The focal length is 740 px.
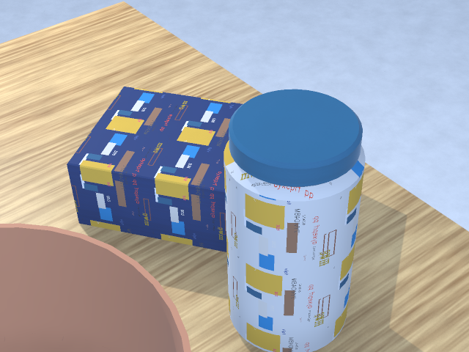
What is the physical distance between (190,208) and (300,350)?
123 mm

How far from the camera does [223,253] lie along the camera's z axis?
1.695 ft

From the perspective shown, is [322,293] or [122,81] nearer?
[322,293]

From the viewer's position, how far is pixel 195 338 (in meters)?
0.460

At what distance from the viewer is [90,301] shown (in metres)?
0.396

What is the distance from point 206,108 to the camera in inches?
21.78

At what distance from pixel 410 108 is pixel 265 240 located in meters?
1.607

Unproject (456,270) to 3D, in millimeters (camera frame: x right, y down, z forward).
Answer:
(151, 64, 501)

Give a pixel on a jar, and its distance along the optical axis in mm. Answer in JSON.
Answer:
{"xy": [292, 217], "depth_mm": 371}

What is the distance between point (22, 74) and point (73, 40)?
0.243 feet

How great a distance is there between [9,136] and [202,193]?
0.226 meters

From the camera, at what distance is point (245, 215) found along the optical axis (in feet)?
1.262

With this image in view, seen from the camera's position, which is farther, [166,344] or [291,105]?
[291,105]

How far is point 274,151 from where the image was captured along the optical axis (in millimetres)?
362

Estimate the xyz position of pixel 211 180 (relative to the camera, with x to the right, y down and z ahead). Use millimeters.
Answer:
(-15, 3, 489)

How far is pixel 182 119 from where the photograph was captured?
0.544m

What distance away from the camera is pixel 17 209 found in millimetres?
556

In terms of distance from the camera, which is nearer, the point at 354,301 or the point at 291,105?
the point at 291,105
